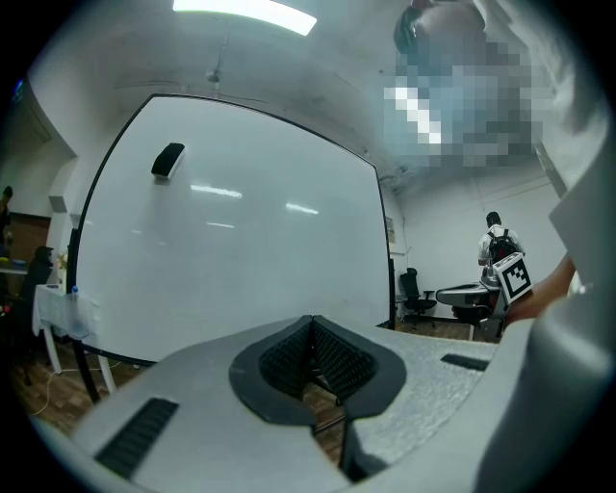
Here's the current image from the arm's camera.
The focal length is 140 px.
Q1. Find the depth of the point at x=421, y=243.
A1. 2853 mm

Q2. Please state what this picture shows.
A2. The picture shows a wide-angle view past a gripper with dark ribbed fingers towards a whiteboard with a dark eraser on it, in an indoor room with people in it.

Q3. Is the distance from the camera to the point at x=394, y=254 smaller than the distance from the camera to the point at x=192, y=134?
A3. No

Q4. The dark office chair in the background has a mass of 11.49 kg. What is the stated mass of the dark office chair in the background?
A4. 11.49 kg

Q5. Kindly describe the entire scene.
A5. A fisheye view shows an indoor room with pale walls, a wood-toned floor and a framed board standing in the middle. A gripper occupies the foreground, and a person whose face is pixelated is close to the camera on the right. In the background are a person wearing a backpack, a dark office chair and a table with a white covering.

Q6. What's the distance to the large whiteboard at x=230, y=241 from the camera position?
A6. 364 mm

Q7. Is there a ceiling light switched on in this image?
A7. Yes, a ceiling light is switched on.

